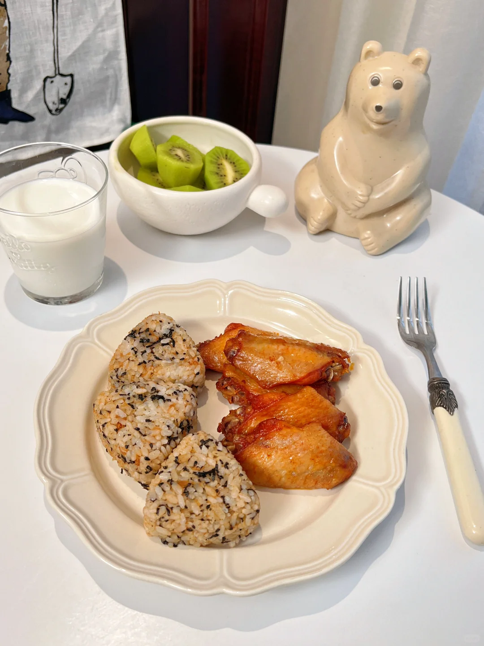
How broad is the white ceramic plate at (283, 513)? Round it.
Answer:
24 cm
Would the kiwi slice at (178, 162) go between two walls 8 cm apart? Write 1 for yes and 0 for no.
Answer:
1
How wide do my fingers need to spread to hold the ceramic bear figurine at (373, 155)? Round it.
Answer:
9 cm
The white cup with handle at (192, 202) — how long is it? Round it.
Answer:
15 cm
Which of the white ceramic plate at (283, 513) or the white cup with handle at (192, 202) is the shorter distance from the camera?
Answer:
the white ceramic plate
